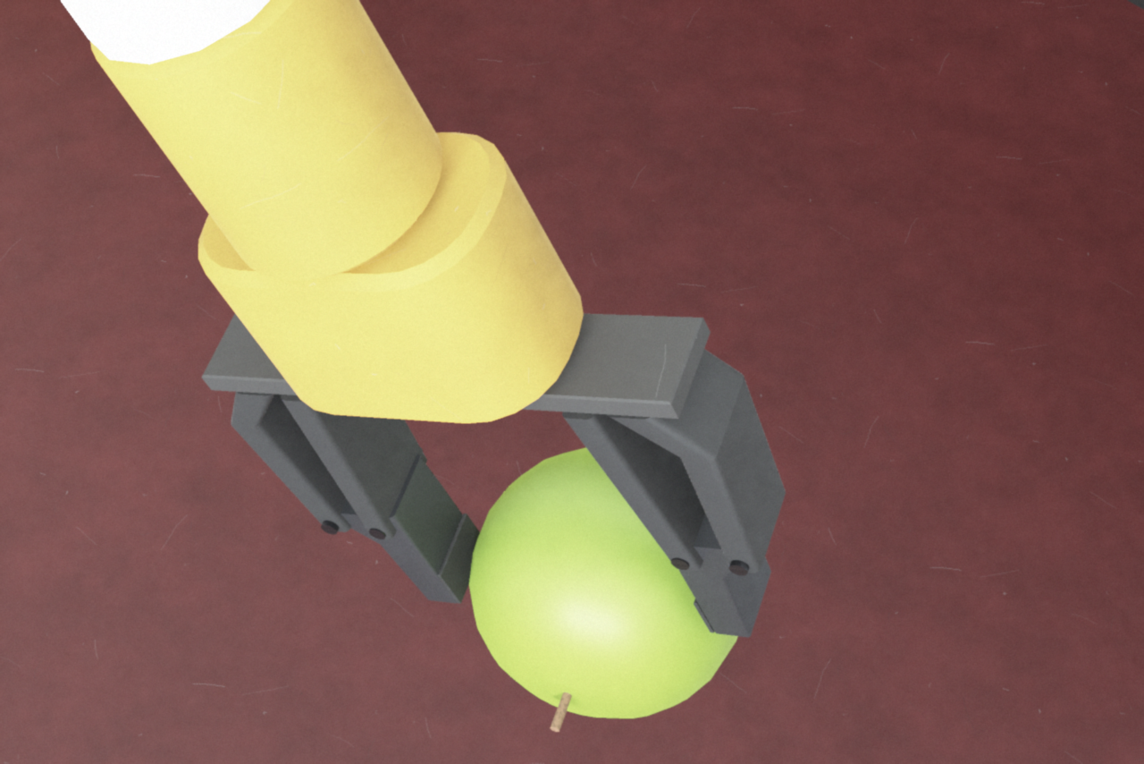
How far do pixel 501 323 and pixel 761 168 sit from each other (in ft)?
5.58

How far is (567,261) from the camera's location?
198.5 centimetres

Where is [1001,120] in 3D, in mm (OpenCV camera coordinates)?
(458, -279, 2162)

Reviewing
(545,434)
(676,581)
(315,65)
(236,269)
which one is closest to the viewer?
(315,65)

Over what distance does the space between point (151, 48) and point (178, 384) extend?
1.52 meters

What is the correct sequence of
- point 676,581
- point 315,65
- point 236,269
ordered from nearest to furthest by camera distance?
point 315,65
point 236,269
point 676,581

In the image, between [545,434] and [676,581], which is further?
[545,434]

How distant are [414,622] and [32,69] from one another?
83.9cm

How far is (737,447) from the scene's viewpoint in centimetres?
44.9

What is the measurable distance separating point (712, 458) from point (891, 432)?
4.706 ft

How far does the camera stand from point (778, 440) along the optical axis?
6.022 ft

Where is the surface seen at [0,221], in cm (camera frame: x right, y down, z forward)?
(-56.2, -15.8, 199.2)

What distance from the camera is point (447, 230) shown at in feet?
1.33

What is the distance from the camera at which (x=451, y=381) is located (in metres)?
0.43

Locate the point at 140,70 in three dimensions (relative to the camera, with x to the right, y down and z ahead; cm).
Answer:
(-7.9, -5.7, 37.0)

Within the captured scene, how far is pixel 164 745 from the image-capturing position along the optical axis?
5.216 ft

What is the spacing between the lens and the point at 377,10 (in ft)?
7.38

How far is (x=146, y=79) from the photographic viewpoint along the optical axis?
0.37 metres

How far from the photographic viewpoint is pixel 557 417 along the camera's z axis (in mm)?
1844

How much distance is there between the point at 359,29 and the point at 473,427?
1.45m

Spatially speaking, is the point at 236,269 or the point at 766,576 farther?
the point at 766,576

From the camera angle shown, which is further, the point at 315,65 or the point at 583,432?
the point at 583,432

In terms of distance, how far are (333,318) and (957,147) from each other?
178.2 centimetres
